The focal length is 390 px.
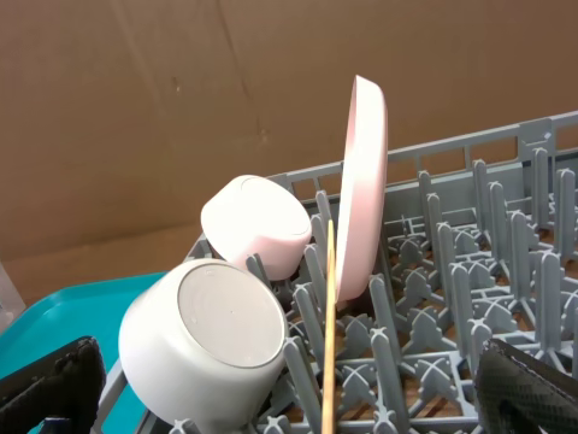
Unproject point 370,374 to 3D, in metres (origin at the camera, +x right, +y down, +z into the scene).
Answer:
(0.059, 0.115, 0.285)

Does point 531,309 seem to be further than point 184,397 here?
Yes

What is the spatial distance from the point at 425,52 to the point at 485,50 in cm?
7.5

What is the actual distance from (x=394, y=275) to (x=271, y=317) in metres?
0.16

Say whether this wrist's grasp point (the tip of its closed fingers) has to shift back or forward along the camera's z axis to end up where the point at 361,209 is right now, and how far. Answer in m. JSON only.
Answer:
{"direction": "forward", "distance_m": 0.144}

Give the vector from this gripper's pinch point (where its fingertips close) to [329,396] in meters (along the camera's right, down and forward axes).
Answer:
(0.026, 0.079, 0.154)

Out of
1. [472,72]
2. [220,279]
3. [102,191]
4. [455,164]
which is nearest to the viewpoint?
[220,279]

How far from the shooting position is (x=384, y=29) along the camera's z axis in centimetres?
50.9

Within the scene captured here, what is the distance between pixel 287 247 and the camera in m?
0.37

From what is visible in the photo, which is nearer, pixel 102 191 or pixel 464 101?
pixel 464 101

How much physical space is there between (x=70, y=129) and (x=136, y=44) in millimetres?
199

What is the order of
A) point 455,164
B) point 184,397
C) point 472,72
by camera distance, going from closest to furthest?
1. point 184,397
2. point 472,72
3. point 455,164

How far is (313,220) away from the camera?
367 millimetres

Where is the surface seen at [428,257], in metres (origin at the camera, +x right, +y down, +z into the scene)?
(0.145, 0.042, 0.408)

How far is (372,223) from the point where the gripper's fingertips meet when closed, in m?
0.16

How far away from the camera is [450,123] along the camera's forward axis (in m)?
0.55

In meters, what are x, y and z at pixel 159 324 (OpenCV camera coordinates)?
(-0.077, 0.064, 0.231)

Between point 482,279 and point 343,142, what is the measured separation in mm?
315

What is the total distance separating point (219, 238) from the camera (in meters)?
0.37

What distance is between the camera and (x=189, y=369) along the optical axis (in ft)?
0.72

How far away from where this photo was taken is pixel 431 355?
0.29 m

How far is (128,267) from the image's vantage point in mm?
619

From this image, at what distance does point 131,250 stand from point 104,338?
0.799ft

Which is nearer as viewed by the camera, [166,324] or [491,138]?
[166,324]

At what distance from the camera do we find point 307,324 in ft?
0.94

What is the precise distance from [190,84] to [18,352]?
1.387 ft

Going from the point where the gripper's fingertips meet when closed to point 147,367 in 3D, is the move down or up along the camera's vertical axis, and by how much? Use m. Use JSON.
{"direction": "down", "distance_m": 0.053}
